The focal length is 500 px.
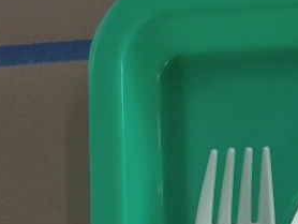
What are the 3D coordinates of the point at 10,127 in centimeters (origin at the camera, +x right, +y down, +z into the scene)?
(-5.7, 0.7, 21.5)

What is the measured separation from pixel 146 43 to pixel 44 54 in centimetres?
5.6

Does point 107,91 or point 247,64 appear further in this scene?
point 247,64

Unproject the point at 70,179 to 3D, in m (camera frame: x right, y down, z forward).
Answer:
(-0.032, 0.028, 0.207)

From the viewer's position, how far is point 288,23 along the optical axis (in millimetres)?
178

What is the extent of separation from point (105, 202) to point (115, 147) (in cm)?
1.9

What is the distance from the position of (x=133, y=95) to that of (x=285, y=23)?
60mm

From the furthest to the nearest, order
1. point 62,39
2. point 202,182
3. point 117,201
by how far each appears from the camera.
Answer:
point 62,39, point 202,182, point 117,201

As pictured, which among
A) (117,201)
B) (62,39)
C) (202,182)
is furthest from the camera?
(62,39)

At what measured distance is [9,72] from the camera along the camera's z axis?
22.0cm

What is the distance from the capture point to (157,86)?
0.640ft

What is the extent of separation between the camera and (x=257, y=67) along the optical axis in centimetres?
19.9

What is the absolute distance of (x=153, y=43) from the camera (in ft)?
0.604

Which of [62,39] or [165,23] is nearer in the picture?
[165,23]

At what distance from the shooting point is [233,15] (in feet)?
0.582

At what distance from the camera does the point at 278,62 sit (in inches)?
7.79

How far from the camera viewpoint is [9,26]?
0.223m

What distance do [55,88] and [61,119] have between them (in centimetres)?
1.3

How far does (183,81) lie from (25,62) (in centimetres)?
6.8

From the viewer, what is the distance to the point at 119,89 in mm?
177

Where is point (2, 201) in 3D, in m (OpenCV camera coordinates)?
(-0.060, 0.037, 0.210)

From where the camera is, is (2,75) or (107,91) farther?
(2,75)
